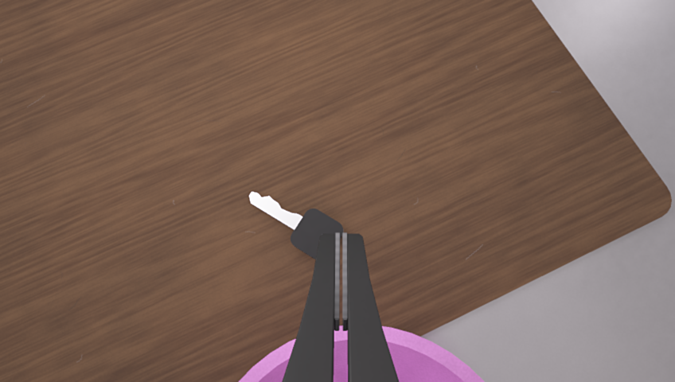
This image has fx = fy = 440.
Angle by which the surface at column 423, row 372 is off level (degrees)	62
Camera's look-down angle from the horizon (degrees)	73
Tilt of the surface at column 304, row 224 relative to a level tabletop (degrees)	1
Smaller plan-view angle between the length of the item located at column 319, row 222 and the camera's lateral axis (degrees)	32
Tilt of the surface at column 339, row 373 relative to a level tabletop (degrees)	57
